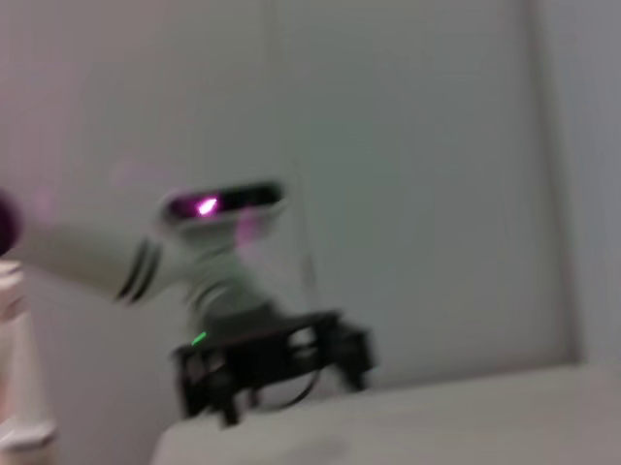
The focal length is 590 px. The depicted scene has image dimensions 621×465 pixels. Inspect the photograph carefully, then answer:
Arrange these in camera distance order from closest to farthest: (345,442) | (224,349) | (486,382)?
(224,349) → (345,442) → (486,382)

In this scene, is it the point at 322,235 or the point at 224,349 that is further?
the point at 322,235

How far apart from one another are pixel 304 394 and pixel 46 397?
0.34 m

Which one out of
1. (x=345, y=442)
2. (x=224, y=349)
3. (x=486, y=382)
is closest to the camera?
(x=224, y=349)

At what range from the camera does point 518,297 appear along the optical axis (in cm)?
83.0

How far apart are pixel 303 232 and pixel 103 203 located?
258mm

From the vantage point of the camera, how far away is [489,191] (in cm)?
81.2

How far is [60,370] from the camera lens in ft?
2.52

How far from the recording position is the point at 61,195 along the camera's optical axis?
2.443 feet

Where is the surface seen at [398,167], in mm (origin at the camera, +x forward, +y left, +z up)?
(793, -110, 91)

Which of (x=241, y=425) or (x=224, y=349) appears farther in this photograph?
(x=241, y=425)

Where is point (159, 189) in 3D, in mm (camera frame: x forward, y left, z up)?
(758, 202, 57)

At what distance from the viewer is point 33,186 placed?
743 mm

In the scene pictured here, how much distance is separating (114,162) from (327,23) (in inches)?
12.85

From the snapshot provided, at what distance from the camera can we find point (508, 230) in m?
0.82

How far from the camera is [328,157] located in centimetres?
78.0

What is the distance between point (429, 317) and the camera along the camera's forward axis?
0.82 metres

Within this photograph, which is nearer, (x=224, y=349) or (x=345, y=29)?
(x=224, y=349)

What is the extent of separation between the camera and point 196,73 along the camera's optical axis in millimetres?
751

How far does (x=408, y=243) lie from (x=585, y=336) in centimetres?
28.9

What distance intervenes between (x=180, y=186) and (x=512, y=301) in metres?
0.48

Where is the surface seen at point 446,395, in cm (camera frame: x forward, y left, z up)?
(76.6, -16.8, -21.0)

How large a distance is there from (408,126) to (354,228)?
0.15 metres
